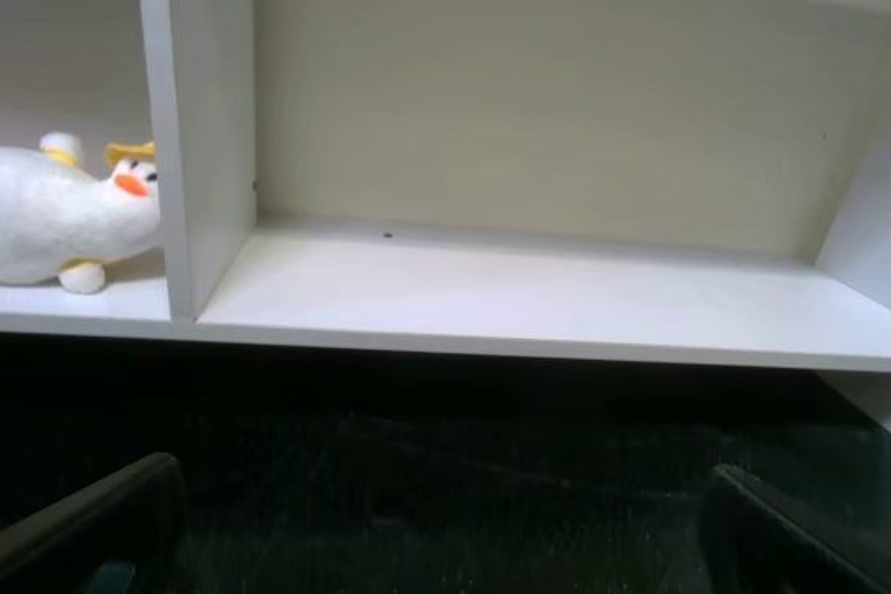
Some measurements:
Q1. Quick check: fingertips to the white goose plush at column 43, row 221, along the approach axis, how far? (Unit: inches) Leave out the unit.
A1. 7.1

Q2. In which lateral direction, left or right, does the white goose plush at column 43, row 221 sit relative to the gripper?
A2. left

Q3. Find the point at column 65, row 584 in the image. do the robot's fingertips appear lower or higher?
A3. higher

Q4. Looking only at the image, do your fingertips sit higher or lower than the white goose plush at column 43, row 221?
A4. lower

